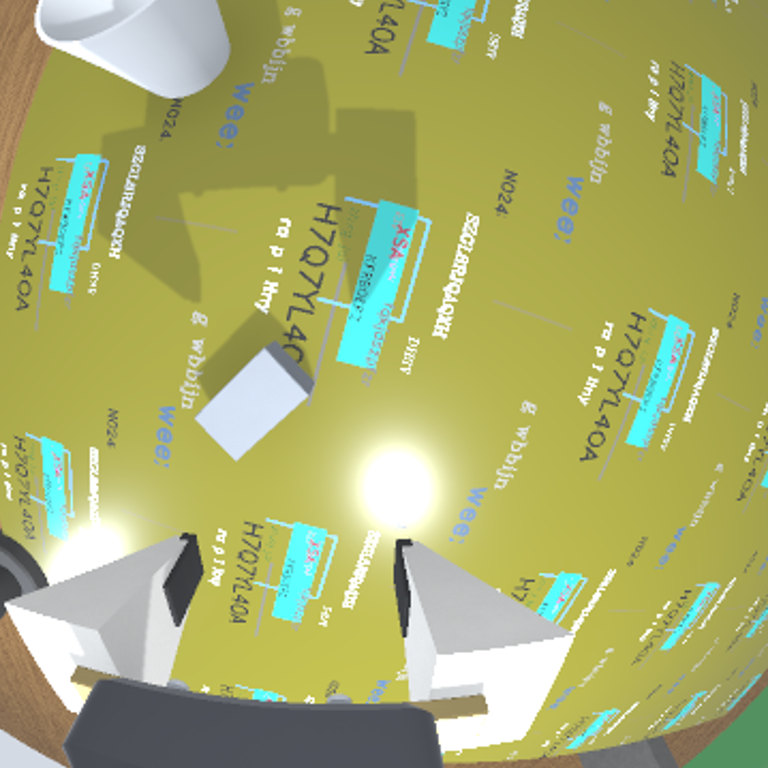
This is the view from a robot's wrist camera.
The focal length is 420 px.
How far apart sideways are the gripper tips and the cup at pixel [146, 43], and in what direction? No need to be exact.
left 74 mm
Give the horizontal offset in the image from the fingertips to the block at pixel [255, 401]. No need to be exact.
left 31 mm
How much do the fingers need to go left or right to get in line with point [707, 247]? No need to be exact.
right 283 mm
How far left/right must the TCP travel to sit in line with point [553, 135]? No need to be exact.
right 147 mm
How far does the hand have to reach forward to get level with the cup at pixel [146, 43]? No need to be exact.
46 mm
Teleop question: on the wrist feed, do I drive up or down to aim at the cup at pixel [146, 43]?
up
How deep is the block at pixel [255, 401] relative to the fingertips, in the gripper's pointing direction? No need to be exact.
96 mm
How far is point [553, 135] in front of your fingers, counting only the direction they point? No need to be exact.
119 mm
